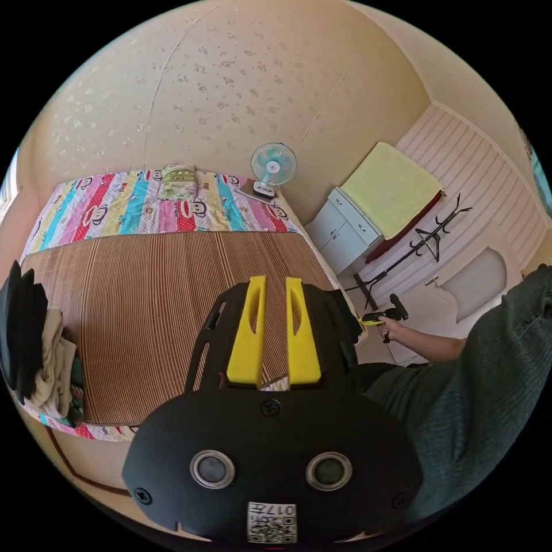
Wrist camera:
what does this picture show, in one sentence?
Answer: a black gripper with yellow fingers held in front of a bed in a small bedroom, with a fan, a cabinet and some clothes around it.
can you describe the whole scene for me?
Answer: it's a fisheye view of a bedroom, with a bed covered by a colorful cartoon-print sheet and a brown striped mat. a fan sits at the head of the bed, and a white cabinet with a yellow cloth on top stands beside it, near a black coat rack. clothes are piled at the left edge of the bed, and a person's arm and a black and yellow gripper are in the foreground.
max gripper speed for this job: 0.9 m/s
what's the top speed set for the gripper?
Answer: 0.9 m/s
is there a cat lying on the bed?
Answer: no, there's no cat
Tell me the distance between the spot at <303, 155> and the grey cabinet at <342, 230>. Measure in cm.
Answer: 92.9
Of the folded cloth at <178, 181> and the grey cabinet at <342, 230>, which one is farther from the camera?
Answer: grey cabinet
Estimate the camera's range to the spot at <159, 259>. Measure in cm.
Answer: 57.6
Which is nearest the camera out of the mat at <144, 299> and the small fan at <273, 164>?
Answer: mat
